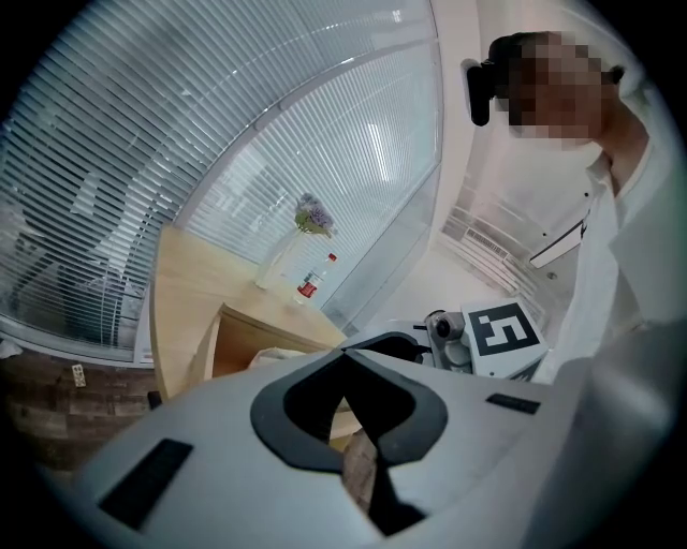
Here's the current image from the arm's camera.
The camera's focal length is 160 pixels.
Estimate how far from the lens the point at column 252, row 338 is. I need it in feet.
0.6

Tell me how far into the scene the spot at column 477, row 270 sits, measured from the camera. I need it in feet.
10.0

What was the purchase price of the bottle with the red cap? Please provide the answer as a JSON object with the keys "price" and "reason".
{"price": null, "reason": "The purchase price of the bottle cannot be determined from the photo."}

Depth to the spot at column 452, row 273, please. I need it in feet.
10.5

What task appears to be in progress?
A person appears to be using a gripper at an open drawer, although the exact aim is unclear.

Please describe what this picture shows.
The picture is a fisheye view over a gripper in a room with window blinds, showing a wooden piece of furniture with an open drawer, a vase of purple flowers and a bottle on top, and a person with a blurred face wearing a head-mounted device.

